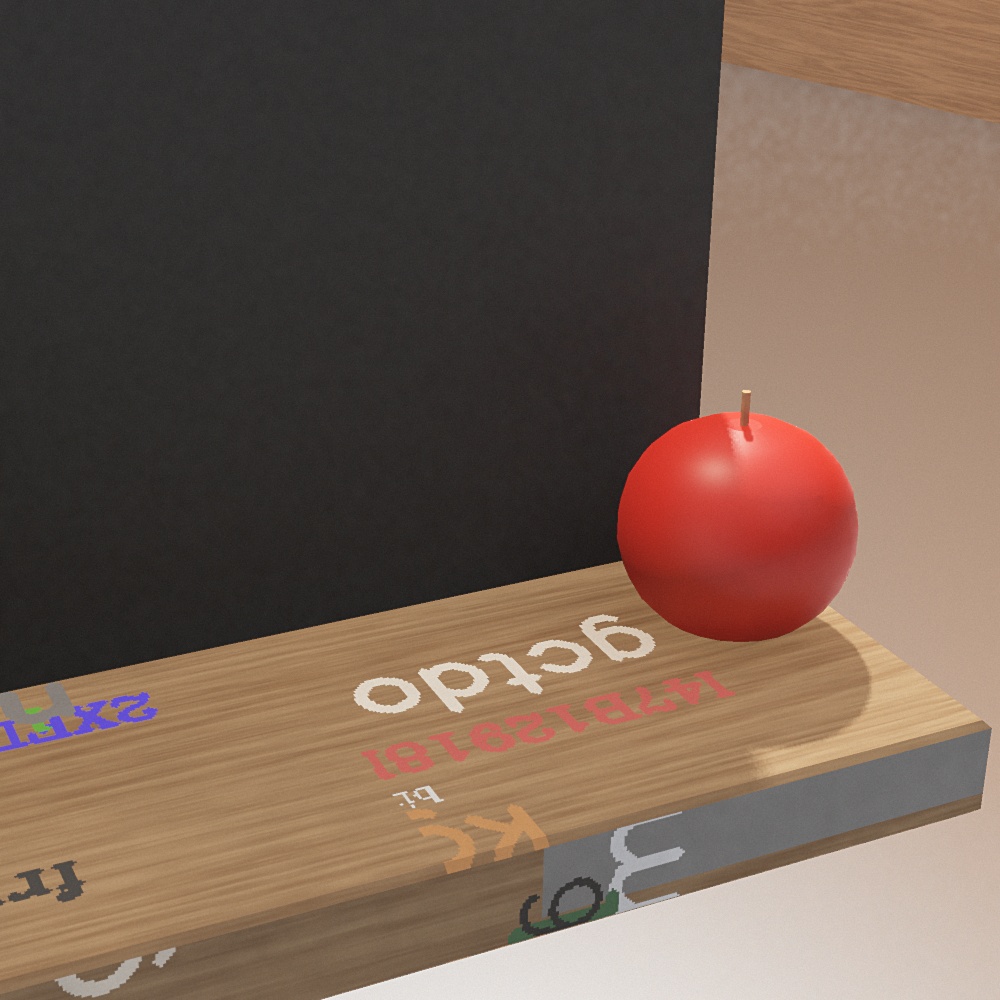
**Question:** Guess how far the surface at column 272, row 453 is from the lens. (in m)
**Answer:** 0.538 metres

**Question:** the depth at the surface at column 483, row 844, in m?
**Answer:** 0.466 metres

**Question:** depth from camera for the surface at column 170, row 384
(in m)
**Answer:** 0.516 metres

